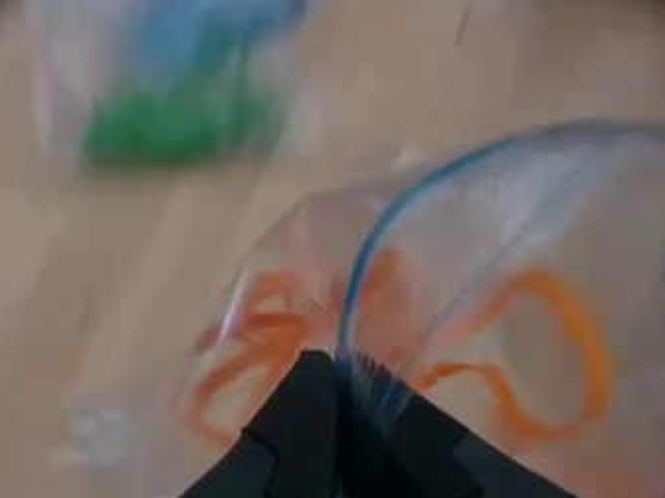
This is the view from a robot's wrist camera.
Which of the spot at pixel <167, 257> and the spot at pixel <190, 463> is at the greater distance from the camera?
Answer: The spot at pixel <167, 257>.
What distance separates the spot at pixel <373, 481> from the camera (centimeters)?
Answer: It's about 8.0 centimetres away.
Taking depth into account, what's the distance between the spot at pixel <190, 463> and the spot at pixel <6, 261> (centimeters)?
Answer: roughly 14.5 centimetres
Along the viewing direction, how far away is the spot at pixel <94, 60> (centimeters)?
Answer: 39.9 centimetres or so.
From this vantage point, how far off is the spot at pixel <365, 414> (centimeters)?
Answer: The depth is 8.3 centimetres.
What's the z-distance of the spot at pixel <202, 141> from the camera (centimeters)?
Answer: Maybe 37.2 centimetres.
